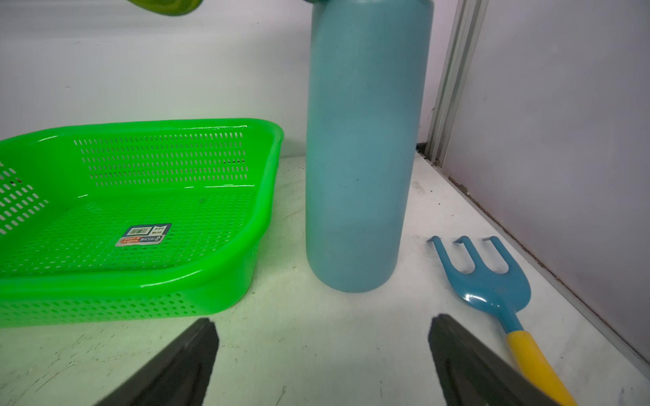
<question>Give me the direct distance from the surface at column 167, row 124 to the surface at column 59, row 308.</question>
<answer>24.6 cm</answer>
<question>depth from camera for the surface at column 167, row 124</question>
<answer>34.0 cm</answer>
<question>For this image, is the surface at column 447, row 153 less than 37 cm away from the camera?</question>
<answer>No</answer>
